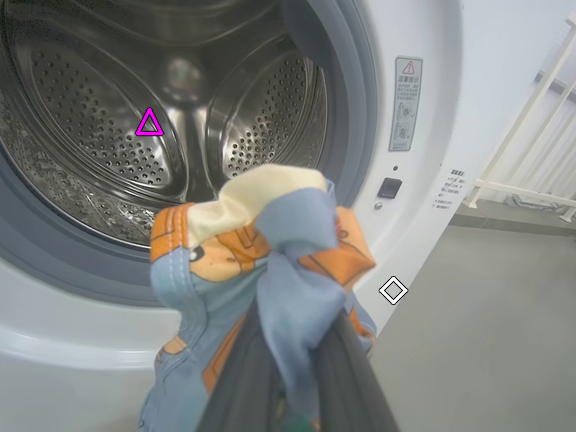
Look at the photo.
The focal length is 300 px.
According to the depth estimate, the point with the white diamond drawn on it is 36.9 centimetres from the camera.
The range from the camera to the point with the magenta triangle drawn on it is 48.7 centimetres.
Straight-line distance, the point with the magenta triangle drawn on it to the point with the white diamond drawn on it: 45.3 centimetres.
